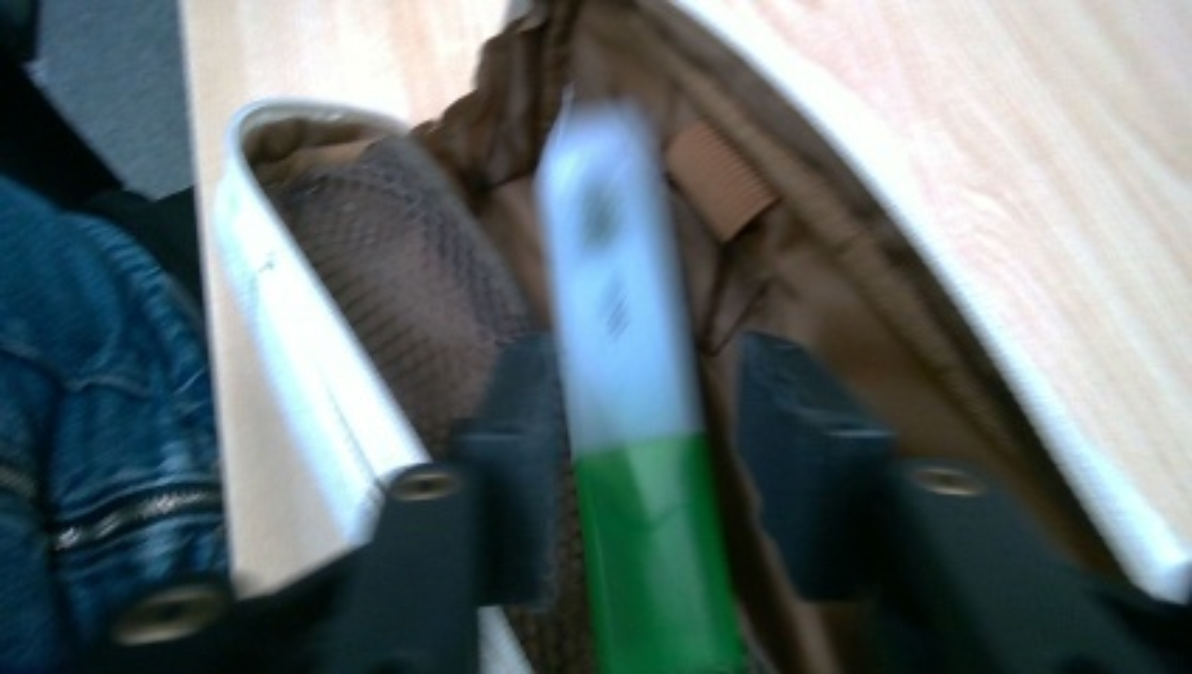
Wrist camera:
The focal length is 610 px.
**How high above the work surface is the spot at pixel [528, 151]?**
24 mm.

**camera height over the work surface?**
198 mm.

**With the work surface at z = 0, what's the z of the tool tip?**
89 mm.

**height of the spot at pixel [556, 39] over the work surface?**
66 mm.

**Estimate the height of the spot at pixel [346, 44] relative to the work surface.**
0 mm.

